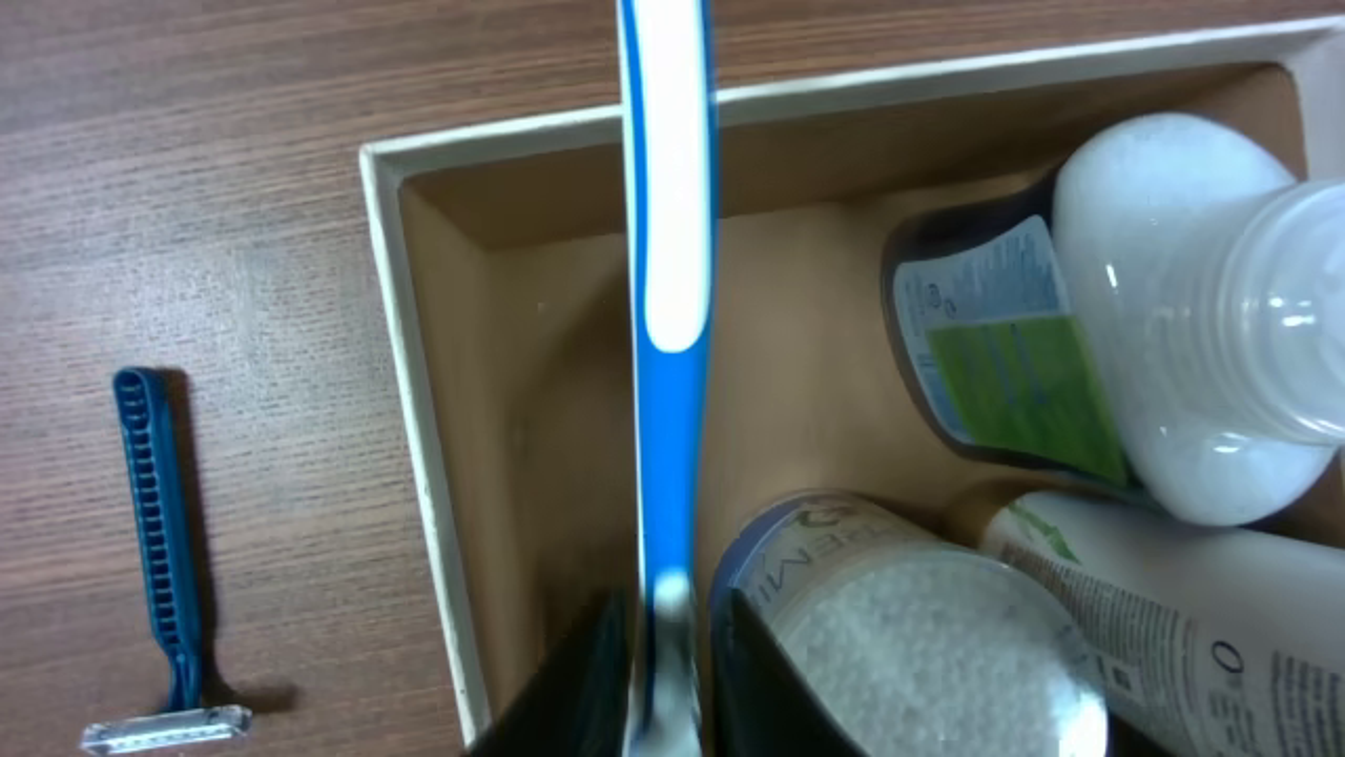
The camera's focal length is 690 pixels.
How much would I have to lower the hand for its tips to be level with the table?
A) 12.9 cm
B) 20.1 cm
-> A) 12.9 cm
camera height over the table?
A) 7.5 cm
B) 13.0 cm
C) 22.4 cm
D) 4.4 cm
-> C) 22.4 cm
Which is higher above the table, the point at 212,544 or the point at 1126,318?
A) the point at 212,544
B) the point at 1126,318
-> B) the point at 1126,318
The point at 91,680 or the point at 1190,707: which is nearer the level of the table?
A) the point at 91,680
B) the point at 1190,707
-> A) the point at 91,680
